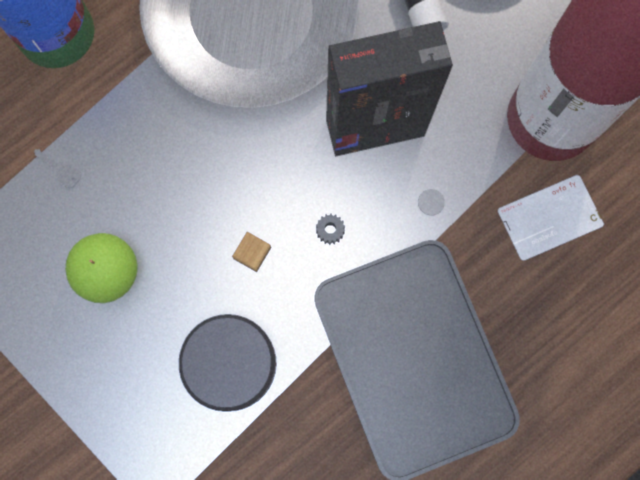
What's the range from the camera to the box near (385,87)? Use millimeters. Roughly is fine. Number only.

675

If I'm looking through this camera, how far away is the can near (227,363)? Use millimeters. Roughly is fine. Number only.

760

Estimate the true distance between the box near (385,87) and the point at (243,372). Use millimeters. Roughly is fine. Number only.

274

